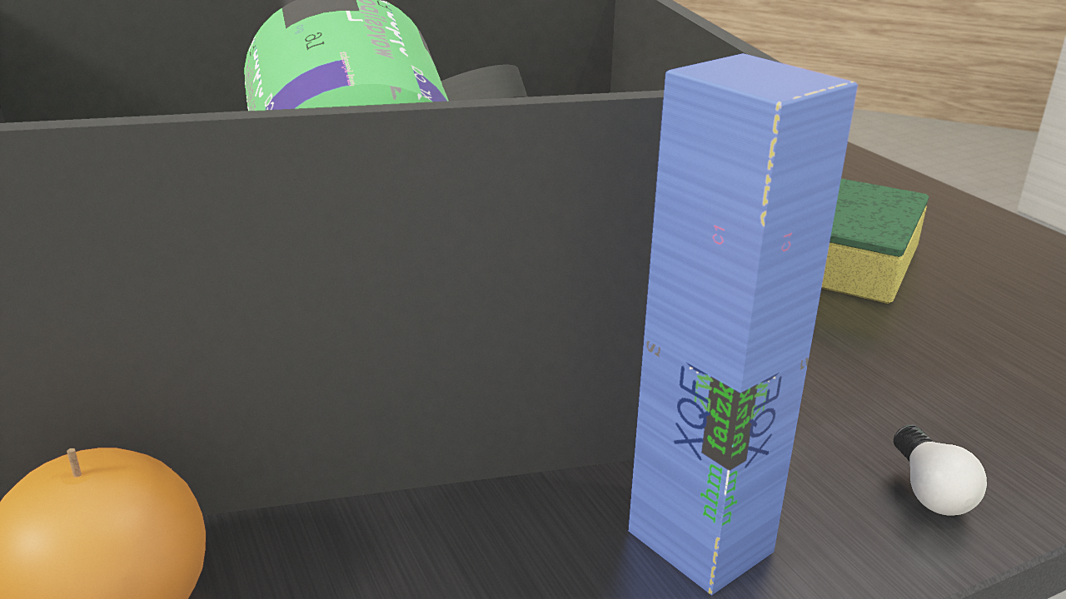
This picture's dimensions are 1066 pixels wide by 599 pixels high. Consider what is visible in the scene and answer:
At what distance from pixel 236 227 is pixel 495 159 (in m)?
0.097

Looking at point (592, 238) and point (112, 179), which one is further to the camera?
point (592, 238)

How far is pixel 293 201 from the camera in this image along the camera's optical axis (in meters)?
0.343

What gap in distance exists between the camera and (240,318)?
1.181ft

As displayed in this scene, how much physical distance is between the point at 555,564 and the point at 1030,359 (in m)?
0.307

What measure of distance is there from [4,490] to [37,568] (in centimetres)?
9.1

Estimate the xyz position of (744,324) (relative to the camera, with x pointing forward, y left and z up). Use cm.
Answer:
(30.7, -6.9, -0.8)

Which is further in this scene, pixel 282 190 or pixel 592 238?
pixel 592 238

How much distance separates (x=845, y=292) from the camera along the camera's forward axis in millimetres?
580

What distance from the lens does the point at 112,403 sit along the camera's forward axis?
0.365 meters

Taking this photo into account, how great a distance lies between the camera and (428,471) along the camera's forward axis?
0.413m

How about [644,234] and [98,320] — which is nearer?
[98,320]

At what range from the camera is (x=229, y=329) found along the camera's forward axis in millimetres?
361

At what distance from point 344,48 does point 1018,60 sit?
294.0 centimetres

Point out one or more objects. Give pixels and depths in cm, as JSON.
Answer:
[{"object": "sponge", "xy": [873, 240], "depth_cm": 56.3}]

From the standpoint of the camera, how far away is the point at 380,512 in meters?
0.402

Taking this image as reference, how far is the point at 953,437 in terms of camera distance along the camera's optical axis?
1.492 ft

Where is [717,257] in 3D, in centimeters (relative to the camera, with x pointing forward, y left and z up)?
(30.8, -6.0, 1.4)
